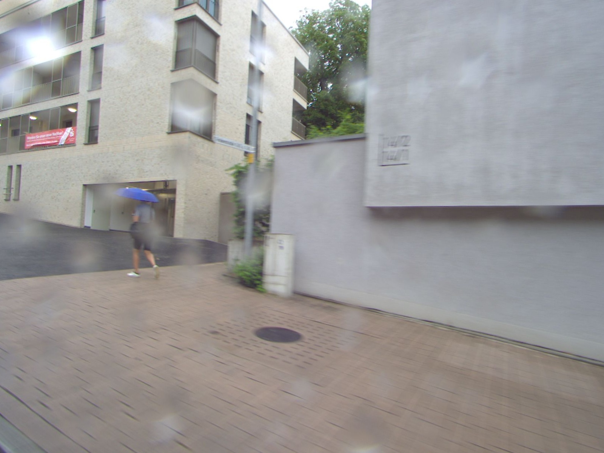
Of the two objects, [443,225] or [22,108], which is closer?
[443,225]

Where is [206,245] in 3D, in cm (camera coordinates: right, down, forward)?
(-390, 76, 1497)

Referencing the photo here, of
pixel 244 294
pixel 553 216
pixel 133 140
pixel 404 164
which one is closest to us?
pixel 553 216

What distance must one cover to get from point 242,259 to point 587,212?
6.30 metres

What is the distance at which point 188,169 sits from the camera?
55.5ft

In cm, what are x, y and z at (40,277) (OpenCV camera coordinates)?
(-493, 92, 678)

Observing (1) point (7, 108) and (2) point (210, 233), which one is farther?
(1) point (7, 108)

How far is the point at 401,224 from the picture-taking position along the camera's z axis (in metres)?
6.92

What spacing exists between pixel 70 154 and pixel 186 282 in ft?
58.5

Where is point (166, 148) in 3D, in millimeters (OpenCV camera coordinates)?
(-6423, -3551, 17474)

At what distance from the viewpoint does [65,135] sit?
69.0 feet

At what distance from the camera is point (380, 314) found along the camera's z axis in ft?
22.5

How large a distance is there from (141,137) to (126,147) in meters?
1.13

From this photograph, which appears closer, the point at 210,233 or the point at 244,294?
the point at 244,294

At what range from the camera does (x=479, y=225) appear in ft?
20.7

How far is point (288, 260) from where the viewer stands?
24.1 ft

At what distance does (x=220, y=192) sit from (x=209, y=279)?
457 inches

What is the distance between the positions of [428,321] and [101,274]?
259 inches

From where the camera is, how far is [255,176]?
8235 mm

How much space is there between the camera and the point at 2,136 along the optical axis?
27.0 m

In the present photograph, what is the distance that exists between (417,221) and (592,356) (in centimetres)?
312

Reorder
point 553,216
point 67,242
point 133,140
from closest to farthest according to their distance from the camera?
point 553,216, point 67,242, point 133,140

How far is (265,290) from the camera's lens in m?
7.49
